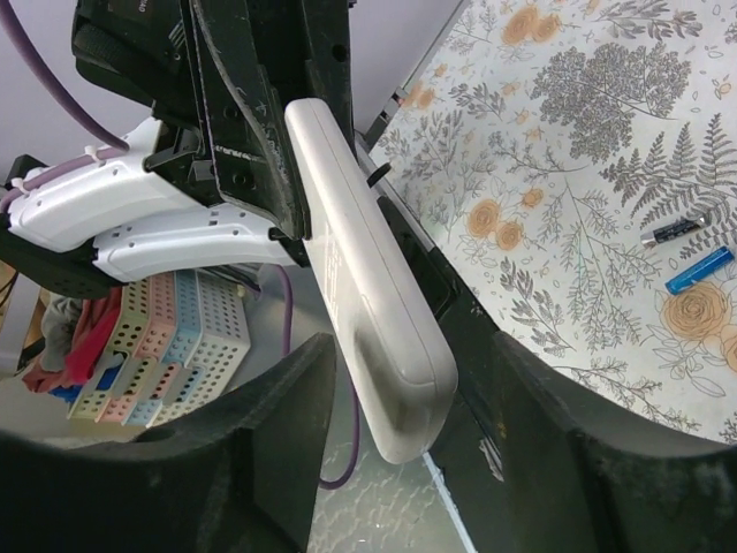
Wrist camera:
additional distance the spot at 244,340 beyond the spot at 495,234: 333mm
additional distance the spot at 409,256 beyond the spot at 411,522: 104mm
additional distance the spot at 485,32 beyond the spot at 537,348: 177mm
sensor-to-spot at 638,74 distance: 383mm
